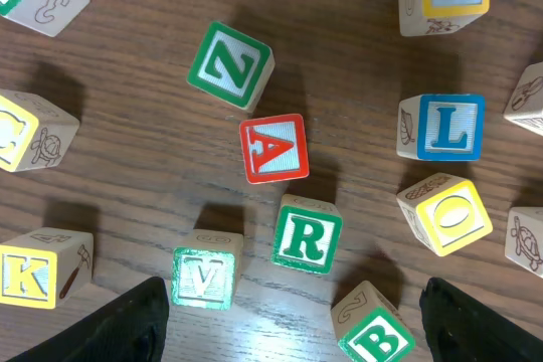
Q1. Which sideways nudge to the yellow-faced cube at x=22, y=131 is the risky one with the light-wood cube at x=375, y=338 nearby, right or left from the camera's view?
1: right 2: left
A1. 1

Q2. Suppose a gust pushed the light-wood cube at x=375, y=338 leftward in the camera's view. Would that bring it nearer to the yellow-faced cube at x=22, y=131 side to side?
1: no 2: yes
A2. 2

